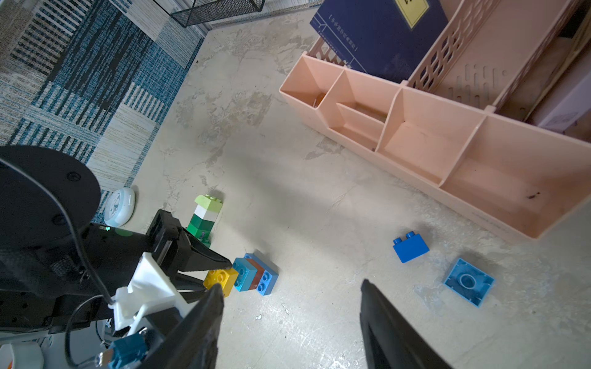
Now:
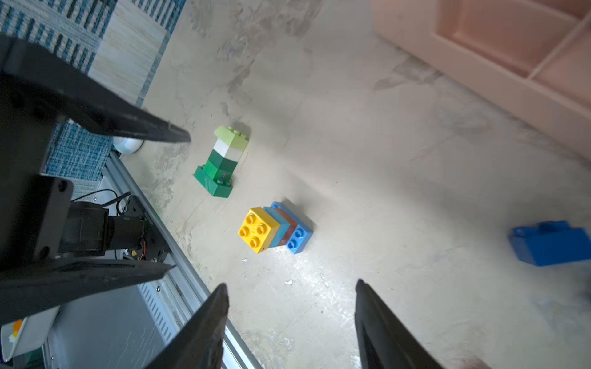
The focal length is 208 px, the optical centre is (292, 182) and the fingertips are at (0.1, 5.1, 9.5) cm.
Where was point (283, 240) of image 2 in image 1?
[253, 284]
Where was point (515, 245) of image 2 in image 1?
[396, 252]
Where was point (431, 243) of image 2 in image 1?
[352, 262]
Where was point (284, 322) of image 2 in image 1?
[256, 355]
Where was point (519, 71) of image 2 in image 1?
[371, 147]
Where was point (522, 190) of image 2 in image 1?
[396, 215]
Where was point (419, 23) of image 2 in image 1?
[319, 122]
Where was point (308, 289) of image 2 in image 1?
[274, 319]
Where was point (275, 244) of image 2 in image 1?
[246, 288]
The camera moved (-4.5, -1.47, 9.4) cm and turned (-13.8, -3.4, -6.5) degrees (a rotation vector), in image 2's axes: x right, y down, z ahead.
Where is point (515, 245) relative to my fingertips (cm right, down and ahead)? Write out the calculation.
Same point in image 1: (396, 252)
Lens distortion: small
Corrected for the turn = (396, 252) rotated by (13.8, 3.4, 6.5) degrees = (400, 212)
Parallax in x = 400 - 515 = -115 px
Pixels from centre = 400 - 292 = 108 px
Depth = (focal length · move right - pixels from centre · move ahead) / parallax = (208 · (-4.5) - 108 · 9.4) / (-115) = (-936 - 1015.2) / (-115) = -1951.2 / (-115) = 17.0 cm
Right of the camera ≈ 18.3 cm
Down from the camera ≈ 4.8 cm
Offset = (right, down, depth) - fingertips = (18.3, 4.8, 17.0) - (0.1, 5.1, 9.5) = (18.2, -0.3, 7.5) cm
If I closed now, would that point be between the fingertips? no
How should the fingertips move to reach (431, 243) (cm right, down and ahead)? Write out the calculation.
Same point in image 1: (352, 262)
Lens distortion: small
Corrected for the turn = (352, 262) rotated by (13.8, 3.4, 6.5) degrees = (355, 216)
Parallax in x = 355 - 431 = -76 px
Pixels from centre = 355 - 292 = 63 px
Depth = (focal length · move right - pixels from centre · move ahead) / parallax = (208 · (-4.5) - 63 · 9.4) / (-76) = (-936 - 592.2) / (-76) = -1528.2 / (-76) = 20.1 cm
Right of the camera ≈ 13.5 cm
Down from the camera ≈ 5.5 cm
Offset = (right, down, depth) - fingertips = (13.5, 5.5, 20.1) - (0.1, 5.1, 9.5) = (13.4, 0.4, 10.6) cm
If I closed now, would that point be between the fingertips? no
